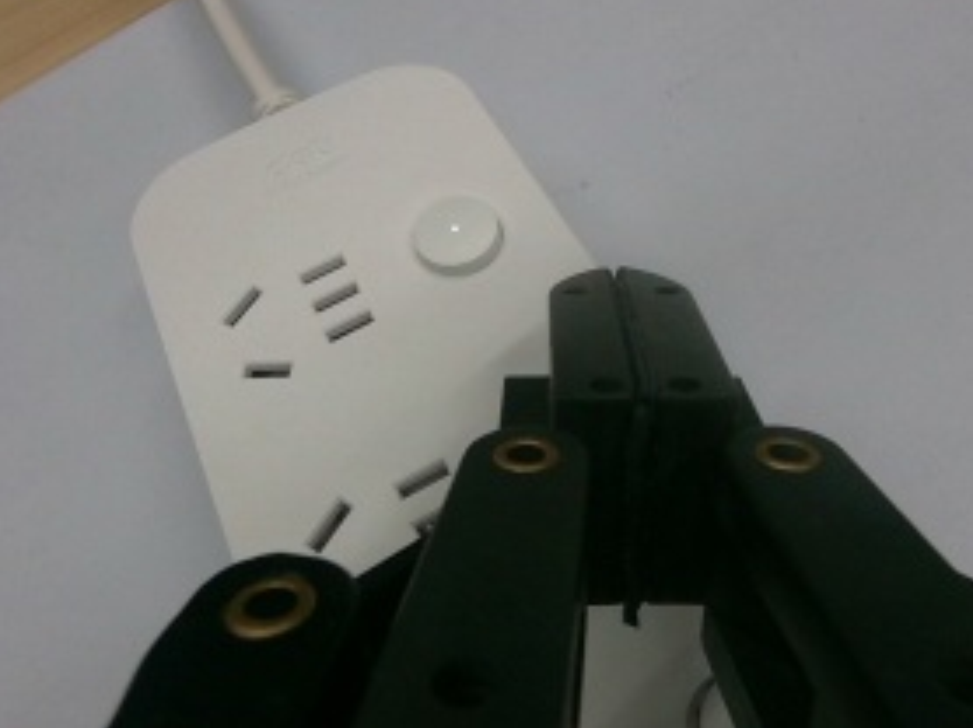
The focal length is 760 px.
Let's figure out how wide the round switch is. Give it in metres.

0.014

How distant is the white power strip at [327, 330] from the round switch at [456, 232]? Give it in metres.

0.026

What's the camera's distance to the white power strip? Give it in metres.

0.119

